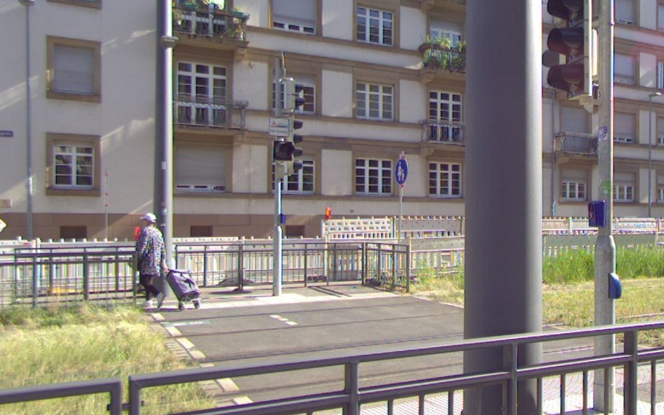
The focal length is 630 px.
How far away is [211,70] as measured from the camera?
82.0 feet

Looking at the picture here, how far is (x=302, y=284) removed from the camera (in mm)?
13554

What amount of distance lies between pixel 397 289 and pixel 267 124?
159 inches

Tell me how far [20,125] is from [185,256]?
12569mm

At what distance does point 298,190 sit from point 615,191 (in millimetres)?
18461

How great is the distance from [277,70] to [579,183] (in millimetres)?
17093

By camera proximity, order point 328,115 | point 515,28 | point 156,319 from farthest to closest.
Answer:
point 328,115 > point 156,319 > point 515,28

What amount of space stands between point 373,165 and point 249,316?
1829 cm

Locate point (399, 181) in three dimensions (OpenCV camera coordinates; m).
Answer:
(1.57, -0.57, 14.45)

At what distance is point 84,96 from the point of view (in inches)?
916

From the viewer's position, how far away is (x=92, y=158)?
76.6ft

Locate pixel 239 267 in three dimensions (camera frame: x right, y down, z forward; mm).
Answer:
(-2194, 1399, 15712)

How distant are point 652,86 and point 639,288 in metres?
25.9

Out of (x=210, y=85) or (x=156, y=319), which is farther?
(x=210, y=85)

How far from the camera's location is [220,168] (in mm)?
25149

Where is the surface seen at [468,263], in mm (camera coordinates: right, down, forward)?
(578, 227, 2593)

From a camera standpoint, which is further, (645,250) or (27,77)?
(27,77)

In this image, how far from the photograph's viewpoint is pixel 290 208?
25.9 m

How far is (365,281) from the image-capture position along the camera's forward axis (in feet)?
45.8

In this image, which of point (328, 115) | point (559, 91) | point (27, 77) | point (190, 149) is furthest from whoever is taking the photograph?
point (328, 115)

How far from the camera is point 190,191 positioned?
966 inches

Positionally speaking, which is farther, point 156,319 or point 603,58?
point 156,319

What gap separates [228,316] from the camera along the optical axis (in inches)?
376
